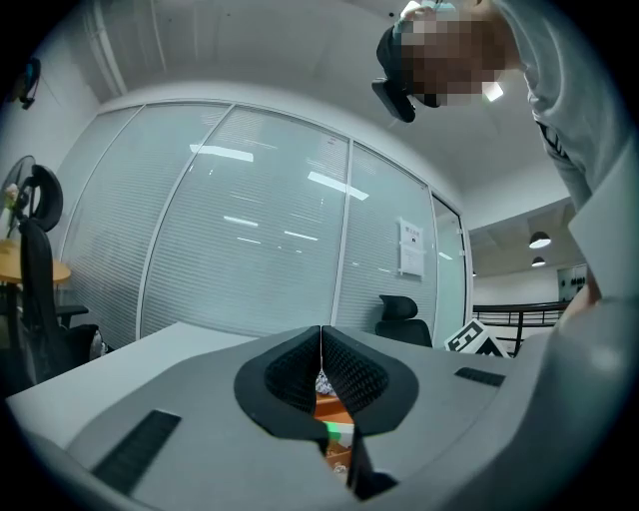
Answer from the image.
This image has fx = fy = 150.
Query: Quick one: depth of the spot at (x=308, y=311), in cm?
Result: 85.3 cm.
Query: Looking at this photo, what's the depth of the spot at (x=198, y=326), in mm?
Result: 637 mm.
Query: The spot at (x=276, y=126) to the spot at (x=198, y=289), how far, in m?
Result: 1.359 m.
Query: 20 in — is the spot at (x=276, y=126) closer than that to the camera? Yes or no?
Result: No.
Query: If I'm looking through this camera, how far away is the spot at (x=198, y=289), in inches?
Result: 26.7 in.
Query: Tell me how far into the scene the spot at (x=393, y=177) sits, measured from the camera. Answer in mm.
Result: 1380 mm.
